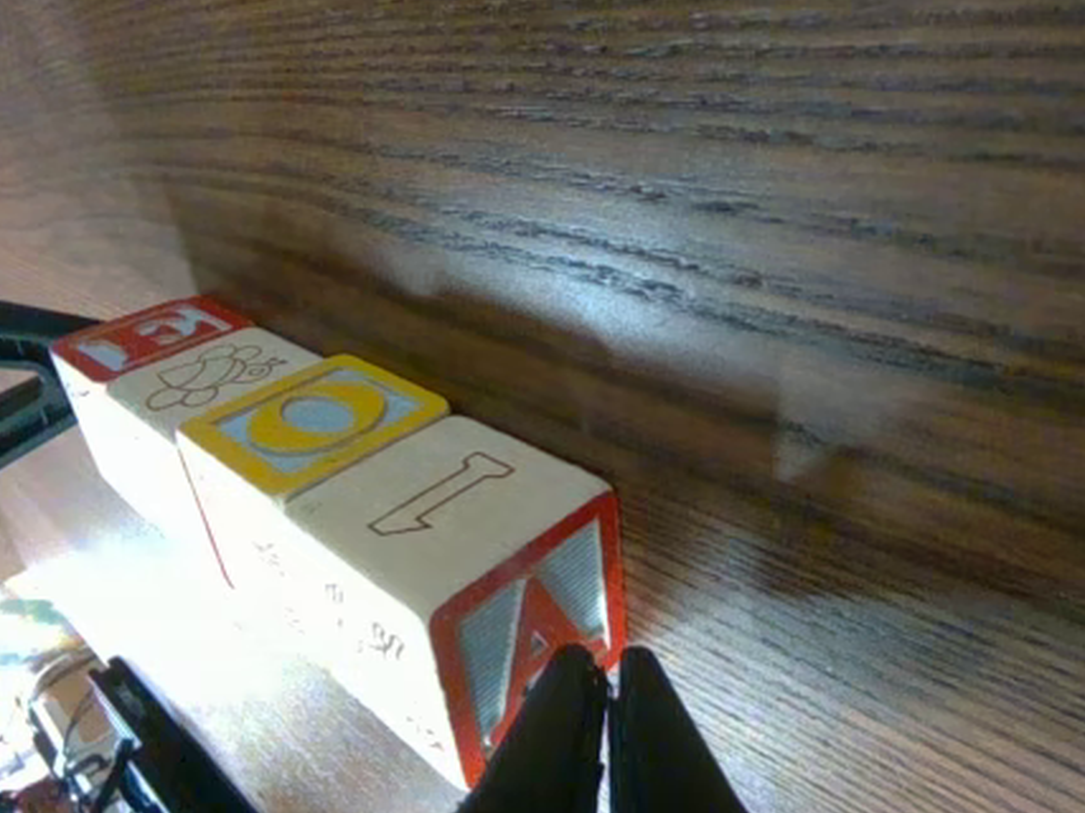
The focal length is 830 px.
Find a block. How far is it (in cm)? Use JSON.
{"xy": [440, 572], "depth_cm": 9.0}
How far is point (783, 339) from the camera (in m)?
0.078
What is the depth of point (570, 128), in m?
0.086
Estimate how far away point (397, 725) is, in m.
0.101
